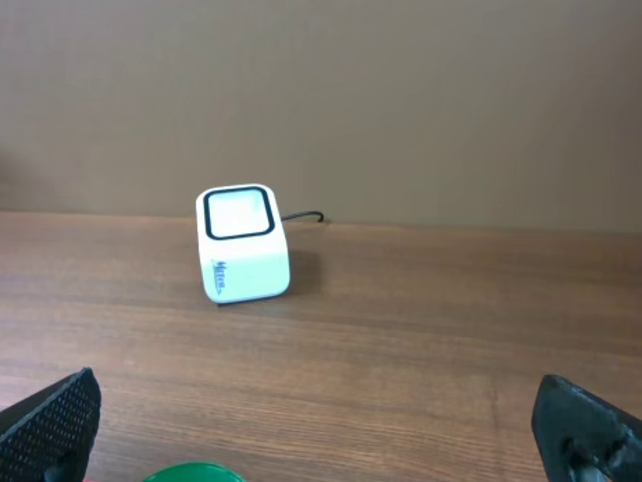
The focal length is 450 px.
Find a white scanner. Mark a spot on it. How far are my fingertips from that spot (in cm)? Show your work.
Where the fingertips would meet: pixel (315, 396), depth: about 9.5 cm
White scanner: pixel (242, 241), depth: about 46.9 cm
Ahead = object depth - fingertip depth = 46.9 - 9.5 = 37.4 cm
Right of the fingertips: about -7.6 cm
Down from the fingertips: about -2.4 cm
Distance = sqrt(ahead^2 + right^2 + down^2) = sqrt(37.4^2 + (-7.6)^2 + (-2.4)^2) = 38.2 cm
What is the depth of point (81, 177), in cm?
69.8
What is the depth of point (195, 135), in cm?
63.5
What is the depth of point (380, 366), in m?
0.386
